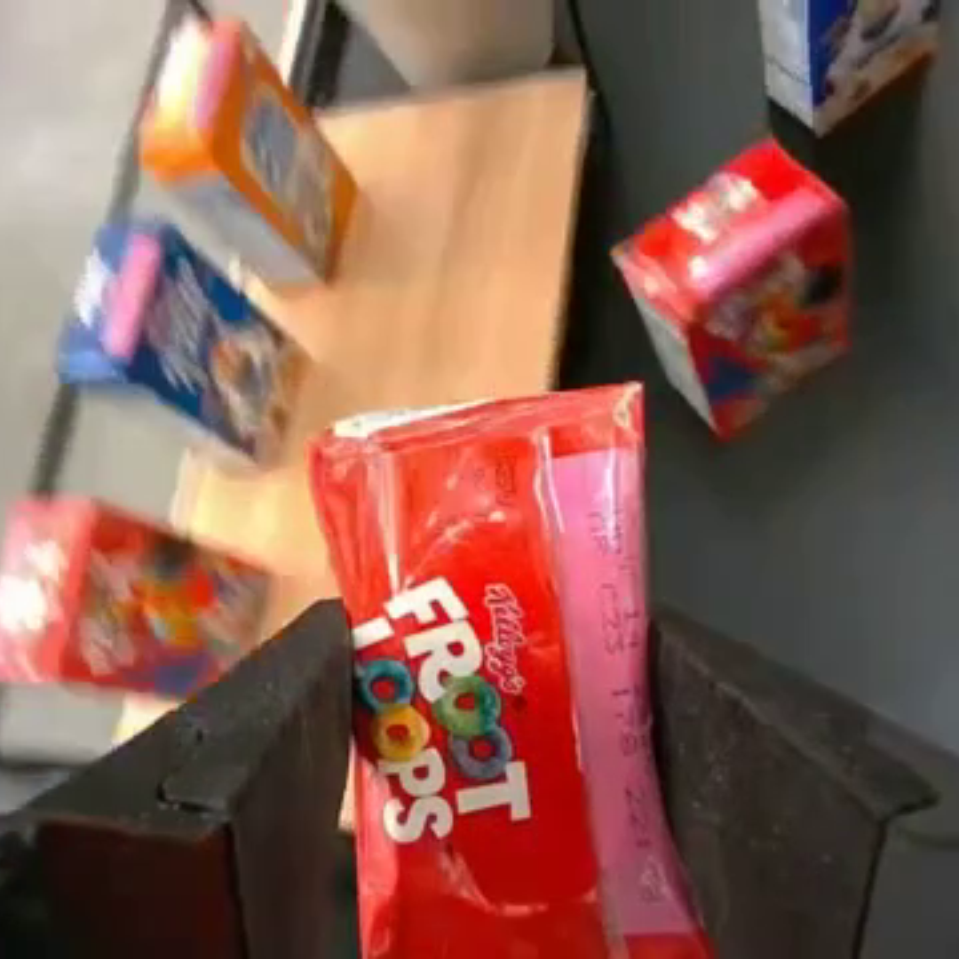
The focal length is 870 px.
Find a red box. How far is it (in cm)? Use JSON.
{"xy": [739, 265], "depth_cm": 31.1}
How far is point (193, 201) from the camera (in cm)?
42.2
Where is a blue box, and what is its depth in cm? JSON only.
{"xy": [171, 342], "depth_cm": 38.3}
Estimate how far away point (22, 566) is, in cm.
34.1
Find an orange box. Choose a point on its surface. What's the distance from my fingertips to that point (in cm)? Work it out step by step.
Where the fingertips would meet: at (497, 638), depth ≈ 11.0 cm
Orange box: at (235, 150), depth ≈ 40.3 cm
Ahead = object depth - fingertip depth = 40.3 - 11.0 = 29.3 cm
Right of the fingertips ≈ -9.5 cm
Down from the fingertips ≈ -17.7 cm
Total distance = sqrt(ahead^2 + right^2 + down^2) = sqrt(29.3^2 + (-9.5)^2 + (-17.7)^2) = 35.5 cm
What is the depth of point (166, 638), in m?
0.371
